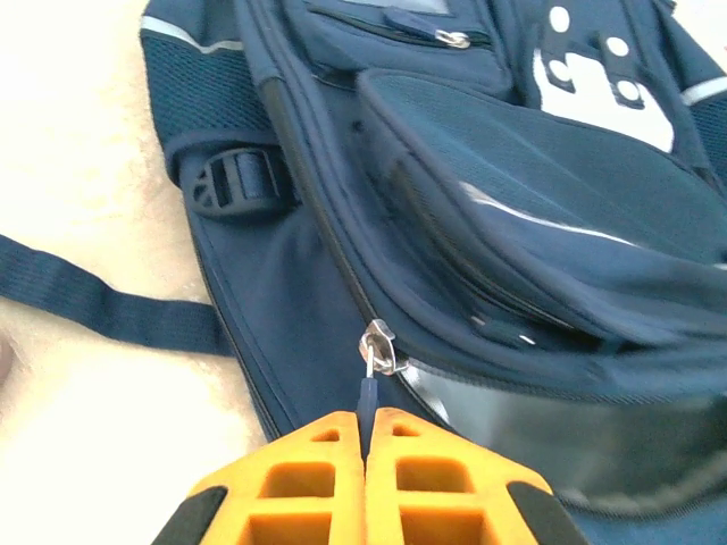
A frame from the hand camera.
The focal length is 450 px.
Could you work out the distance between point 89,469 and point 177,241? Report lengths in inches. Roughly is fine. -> Looks like 4 in.
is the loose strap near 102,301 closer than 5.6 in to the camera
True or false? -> False
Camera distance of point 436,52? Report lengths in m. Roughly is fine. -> Approximately 0.22 m.
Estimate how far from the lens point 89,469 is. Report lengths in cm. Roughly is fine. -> Around 18 cm.
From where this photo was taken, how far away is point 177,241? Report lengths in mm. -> The camera is 227 mm from point 177,241.
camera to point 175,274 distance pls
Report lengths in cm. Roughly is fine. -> Depth: 22 cm.
